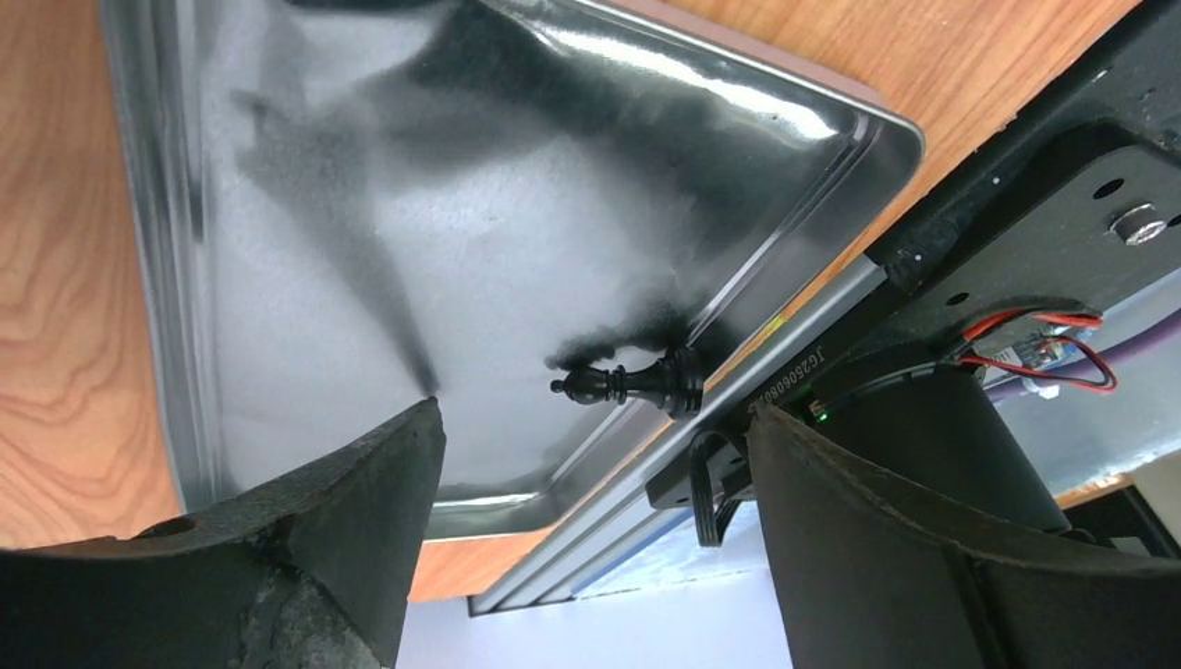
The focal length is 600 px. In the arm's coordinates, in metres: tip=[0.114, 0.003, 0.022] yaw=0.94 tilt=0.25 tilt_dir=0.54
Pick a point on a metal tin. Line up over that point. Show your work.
Metal tin: pixel (474, 194)
Where the gripper would land: (582, 357)
Error right in the image ~ -0.019 m
Error up in the image ~ 0.062 m
Image right, in the arm's axes = (cos(yaw), sin(yaw)) = (cos(0.94), sin(0.94)) = (0.590, 0.808)
Image up, in the arm's axes = (-sin(yaw), cos(yaw)) = (-0.808, 0.590)
Move = error right * image right + error up * image up = -0.019 * (0.590, 0.808) + 0.062 * (-0.808, 0.590) = (-0.061, 0.021) m
Goal = tip + move = (0.114, 0.003) + (-0.061, 0.021) = (0.053, 0.024) m
Length of the move = sqrt((-0.061)**2 + 0.021**2) = 0.065 m
Lined up to begin with (within 0.02 m)? 0.065 >= 0.02, so no
